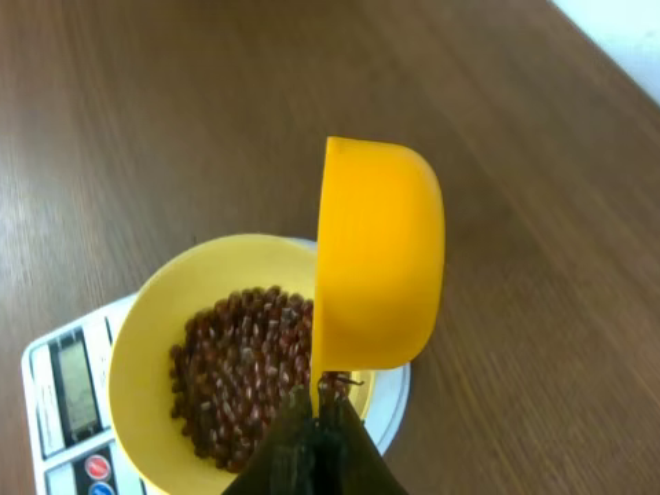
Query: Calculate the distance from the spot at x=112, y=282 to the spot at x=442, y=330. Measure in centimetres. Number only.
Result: 22.6
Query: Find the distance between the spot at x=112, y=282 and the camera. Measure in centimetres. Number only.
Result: 30.9
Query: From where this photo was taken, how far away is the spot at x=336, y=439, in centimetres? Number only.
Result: 7.0
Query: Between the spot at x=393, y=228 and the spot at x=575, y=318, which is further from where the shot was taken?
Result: spot at x=575, y=318
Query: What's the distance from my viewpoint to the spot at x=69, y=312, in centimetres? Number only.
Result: 30.2
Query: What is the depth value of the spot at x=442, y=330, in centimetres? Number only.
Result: 28.1
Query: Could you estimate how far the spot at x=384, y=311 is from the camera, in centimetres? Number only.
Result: 10.6
